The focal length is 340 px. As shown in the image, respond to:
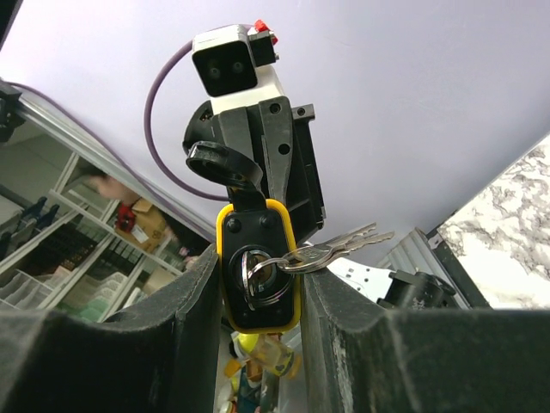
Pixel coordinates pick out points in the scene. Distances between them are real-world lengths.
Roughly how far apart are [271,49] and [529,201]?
547 millimetres

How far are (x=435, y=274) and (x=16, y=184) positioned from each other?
9.205 feet

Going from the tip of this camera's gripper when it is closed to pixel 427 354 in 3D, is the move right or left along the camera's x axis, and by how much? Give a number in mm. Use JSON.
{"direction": "right", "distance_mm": 22}

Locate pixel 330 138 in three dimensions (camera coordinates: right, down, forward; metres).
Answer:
(0.109, -0.144, 0.694)

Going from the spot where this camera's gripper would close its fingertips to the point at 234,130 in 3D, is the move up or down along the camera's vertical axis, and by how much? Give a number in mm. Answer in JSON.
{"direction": "up", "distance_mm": 74}

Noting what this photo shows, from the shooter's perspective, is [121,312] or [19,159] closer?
[121,312]

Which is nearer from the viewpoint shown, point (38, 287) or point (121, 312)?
point (121, 312)

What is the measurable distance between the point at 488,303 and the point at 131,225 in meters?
2.123

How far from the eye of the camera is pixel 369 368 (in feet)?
0.169

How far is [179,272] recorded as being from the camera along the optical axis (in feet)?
8.187

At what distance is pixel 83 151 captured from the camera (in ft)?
2.239

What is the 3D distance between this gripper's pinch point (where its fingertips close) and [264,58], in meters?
0.166

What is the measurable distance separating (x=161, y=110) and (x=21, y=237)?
2.097 m

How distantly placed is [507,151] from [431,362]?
0.811 metres

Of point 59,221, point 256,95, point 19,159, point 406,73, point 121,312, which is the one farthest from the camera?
point 19,159

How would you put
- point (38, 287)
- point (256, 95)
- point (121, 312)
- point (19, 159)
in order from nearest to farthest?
point (121, 312)
point (256, 95)
point (38, 287)
point (19, 159)

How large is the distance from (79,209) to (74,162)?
0.405m

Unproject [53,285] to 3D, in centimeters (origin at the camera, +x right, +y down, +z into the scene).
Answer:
(-131.6, 45.1, 196.3)

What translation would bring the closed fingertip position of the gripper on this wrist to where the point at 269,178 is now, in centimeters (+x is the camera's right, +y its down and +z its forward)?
(0.1, -3.9, 6.5)

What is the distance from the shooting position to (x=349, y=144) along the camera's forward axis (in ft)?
2.294

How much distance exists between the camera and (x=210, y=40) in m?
0.235

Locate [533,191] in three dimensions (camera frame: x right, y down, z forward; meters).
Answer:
(0.440, -0.029, 0.573)

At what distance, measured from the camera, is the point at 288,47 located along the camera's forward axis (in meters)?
0.619

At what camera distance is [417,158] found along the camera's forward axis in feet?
2.320

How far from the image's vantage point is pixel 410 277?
0.492m

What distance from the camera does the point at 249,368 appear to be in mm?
2108

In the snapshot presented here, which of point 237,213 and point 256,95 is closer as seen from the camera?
point 237,213
